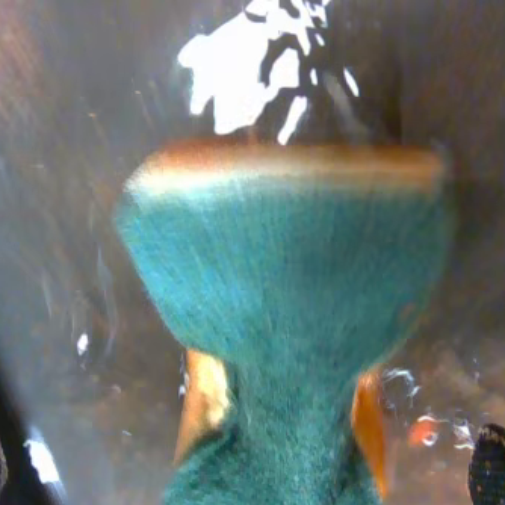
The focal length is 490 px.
How far are you from the green sponge? Measure from the fingertips. I need it in metres. No need to be exact. Leave out the unit.
0.04
